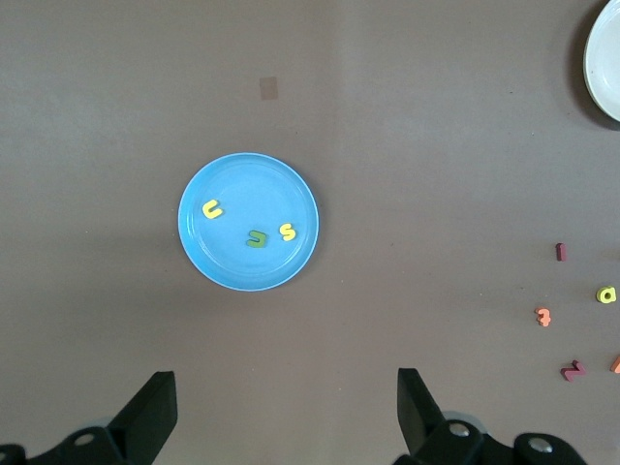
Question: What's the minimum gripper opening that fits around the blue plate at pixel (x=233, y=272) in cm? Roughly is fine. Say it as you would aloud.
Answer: twenty centimetres

